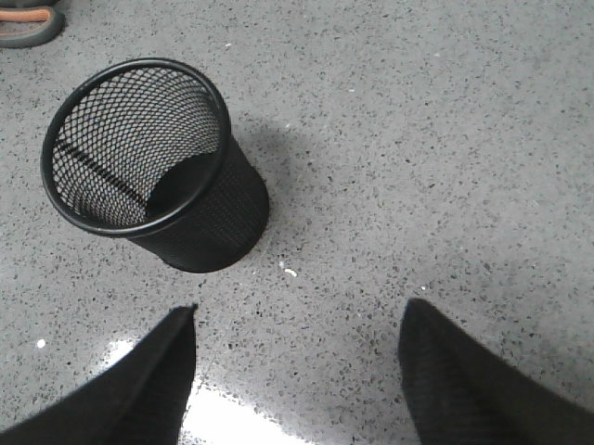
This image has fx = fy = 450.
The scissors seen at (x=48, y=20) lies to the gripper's left.
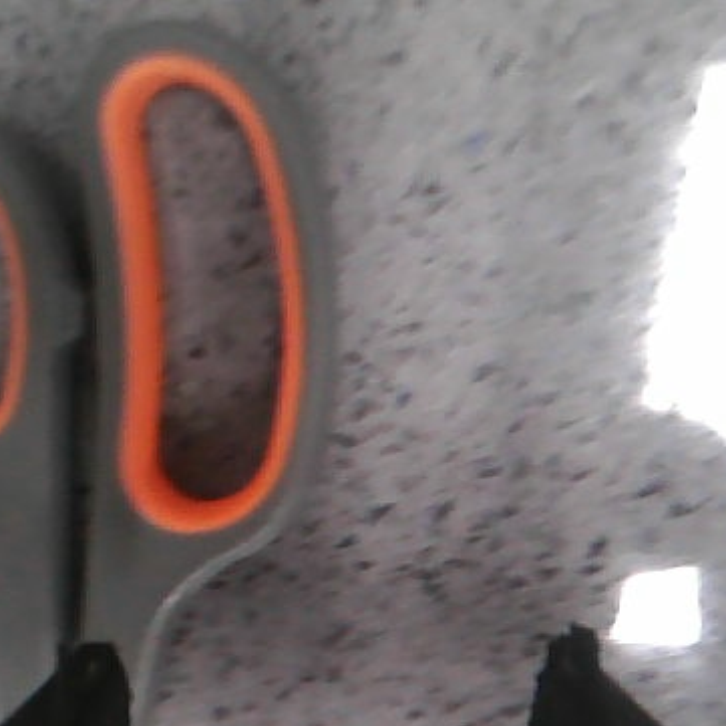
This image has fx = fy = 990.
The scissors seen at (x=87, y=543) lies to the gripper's left.
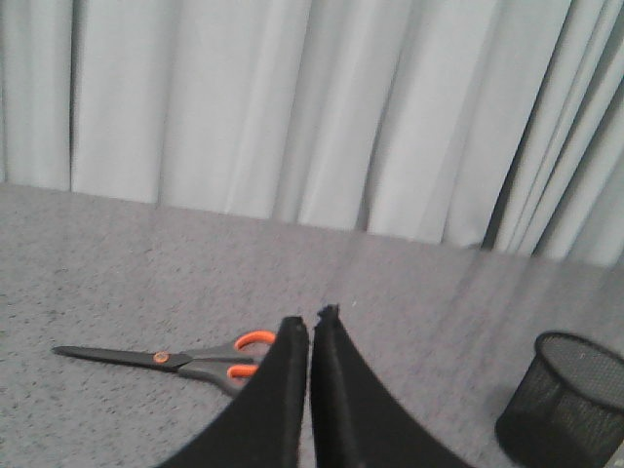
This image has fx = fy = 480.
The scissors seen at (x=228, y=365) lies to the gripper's left.
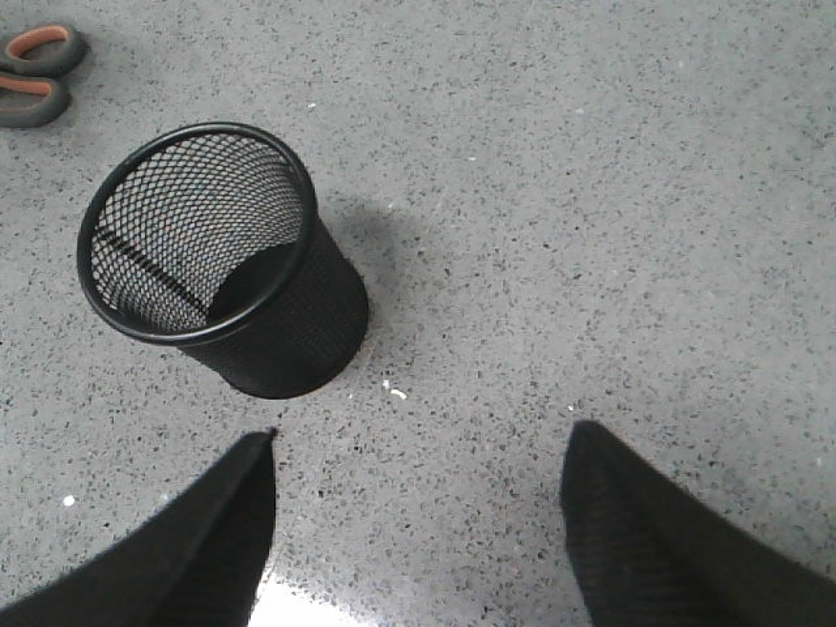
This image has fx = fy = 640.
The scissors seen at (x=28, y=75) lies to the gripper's left.
